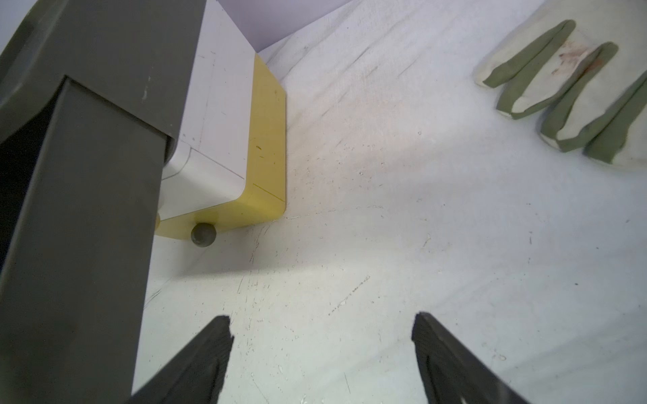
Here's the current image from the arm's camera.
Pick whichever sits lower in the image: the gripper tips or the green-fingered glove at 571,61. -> The gripper tips.
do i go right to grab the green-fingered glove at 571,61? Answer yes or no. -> Yes.
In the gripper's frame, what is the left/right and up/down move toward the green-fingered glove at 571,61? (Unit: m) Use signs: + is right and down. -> 0.215, -0.099
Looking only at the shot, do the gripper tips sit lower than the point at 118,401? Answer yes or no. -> No.
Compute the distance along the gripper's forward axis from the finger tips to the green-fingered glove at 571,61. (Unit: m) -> 0.162
